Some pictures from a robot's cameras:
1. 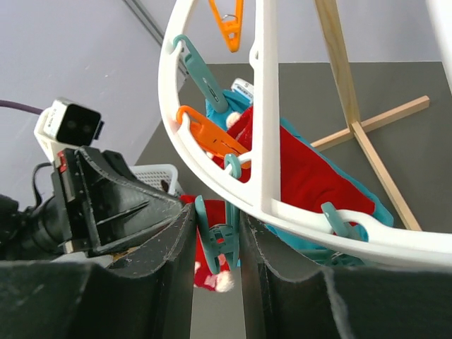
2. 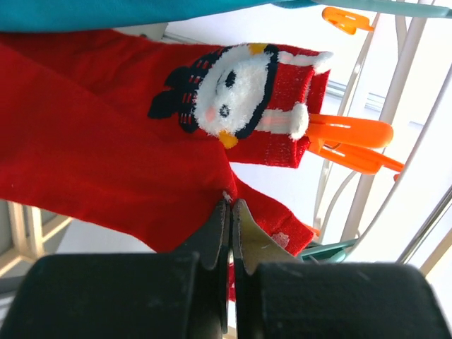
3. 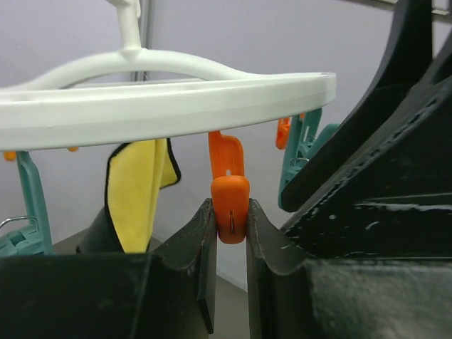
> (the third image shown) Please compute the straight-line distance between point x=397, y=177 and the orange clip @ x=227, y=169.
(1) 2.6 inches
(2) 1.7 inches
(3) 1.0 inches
1
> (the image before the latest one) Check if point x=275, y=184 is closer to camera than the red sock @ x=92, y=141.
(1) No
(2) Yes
1
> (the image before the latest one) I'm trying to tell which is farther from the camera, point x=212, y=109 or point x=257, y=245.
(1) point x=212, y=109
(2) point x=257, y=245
1
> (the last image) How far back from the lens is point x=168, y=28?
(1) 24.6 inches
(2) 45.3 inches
1
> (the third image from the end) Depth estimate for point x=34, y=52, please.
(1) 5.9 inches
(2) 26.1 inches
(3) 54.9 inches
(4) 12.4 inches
2
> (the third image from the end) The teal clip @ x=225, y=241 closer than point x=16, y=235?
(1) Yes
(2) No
1
